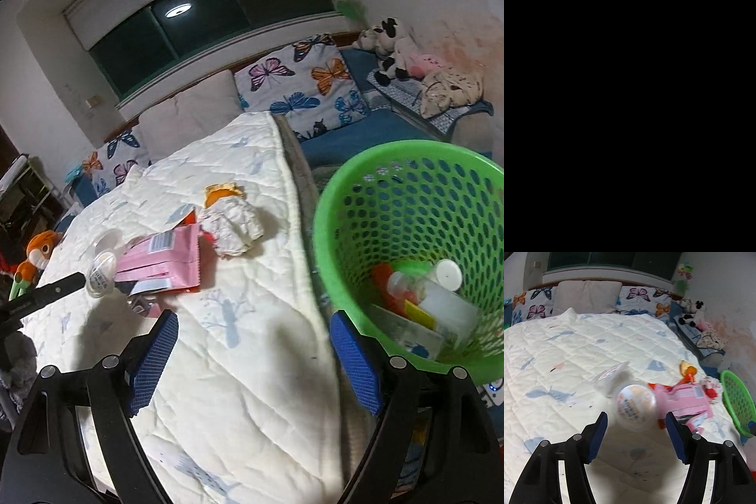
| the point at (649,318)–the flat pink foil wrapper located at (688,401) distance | 43.3 cm |
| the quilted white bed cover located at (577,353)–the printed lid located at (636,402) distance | 18.2 cm |
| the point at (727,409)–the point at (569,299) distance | 118.0 cm |
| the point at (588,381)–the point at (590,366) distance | 4.1 cm |
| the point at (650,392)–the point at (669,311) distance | 122.1 cm |
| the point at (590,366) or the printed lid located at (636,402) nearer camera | The printed lid located at (636,402) |
